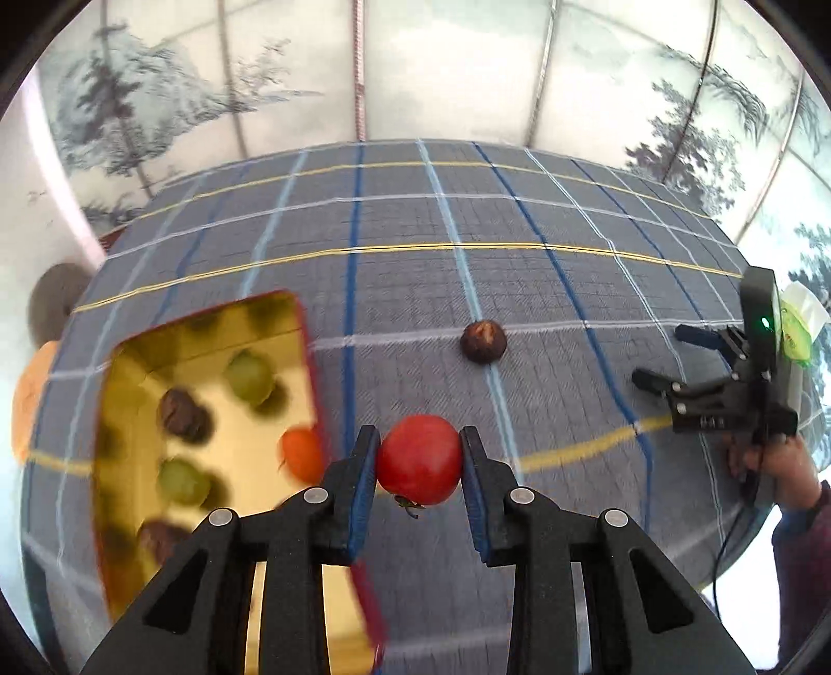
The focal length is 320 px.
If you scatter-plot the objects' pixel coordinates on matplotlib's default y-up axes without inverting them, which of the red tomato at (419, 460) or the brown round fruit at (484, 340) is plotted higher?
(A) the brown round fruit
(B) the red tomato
(B)
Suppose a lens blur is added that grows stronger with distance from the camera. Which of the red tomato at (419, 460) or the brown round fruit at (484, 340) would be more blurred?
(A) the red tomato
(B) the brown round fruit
(B)
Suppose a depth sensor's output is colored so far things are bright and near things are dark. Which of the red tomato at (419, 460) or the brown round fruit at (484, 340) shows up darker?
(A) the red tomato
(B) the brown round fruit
(A)
